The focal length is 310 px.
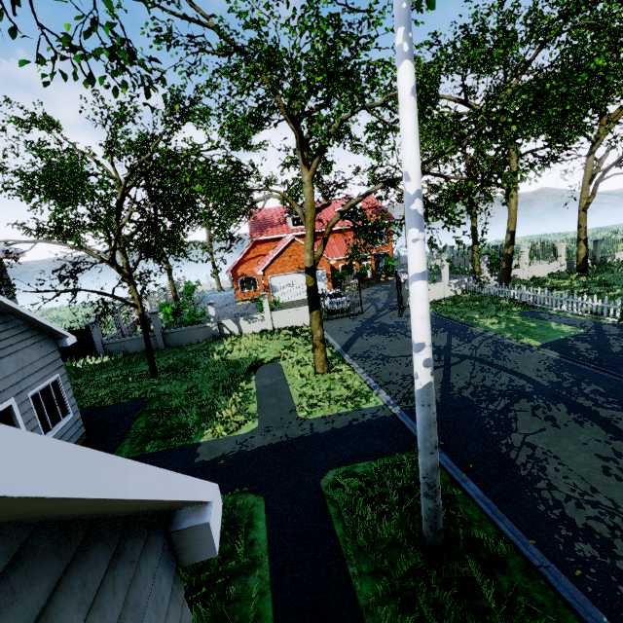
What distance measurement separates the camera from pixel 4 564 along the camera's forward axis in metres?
0.94

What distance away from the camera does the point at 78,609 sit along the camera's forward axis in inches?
47.8

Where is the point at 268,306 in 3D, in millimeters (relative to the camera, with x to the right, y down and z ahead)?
(-2746, -339, 19750)

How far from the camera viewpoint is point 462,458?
7.26 metres

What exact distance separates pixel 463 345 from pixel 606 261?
20798mm

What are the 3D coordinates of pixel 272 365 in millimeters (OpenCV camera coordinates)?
(-1809, 2480, 14297)

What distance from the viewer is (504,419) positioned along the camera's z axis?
8398 millimetres

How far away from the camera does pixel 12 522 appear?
37.9 inches

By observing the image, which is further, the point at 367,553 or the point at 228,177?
the point at 228,177

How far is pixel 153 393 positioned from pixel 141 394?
880mm

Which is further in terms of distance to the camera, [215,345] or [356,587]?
[215,345]

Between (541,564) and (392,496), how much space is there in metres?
2.43

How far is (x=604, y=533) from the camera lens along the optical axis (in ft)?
17.0

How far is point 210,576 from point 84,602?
5.16m

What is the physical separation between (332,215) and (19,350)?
3073 cm

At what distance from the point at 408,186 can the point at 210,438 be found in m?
8.42

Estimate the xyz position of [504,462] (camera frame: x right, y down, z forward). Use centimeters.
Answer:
(430, 337, 693)

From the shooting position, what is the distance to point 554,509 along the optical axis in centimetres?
570

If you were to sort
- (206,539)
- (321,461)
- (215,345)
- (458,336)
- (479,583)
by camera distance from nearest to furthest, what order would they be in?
(206,539) < (479,583) < (321,461) < (458,336) < (215,345)

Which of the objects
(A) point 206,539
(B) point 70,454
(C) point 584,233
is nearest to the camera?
(B) point 70,454

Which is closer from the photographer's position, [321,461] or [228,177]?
[321,461]

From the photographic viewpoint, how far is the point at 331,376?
40.5 feet

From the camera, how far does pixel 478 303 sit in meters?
19.9
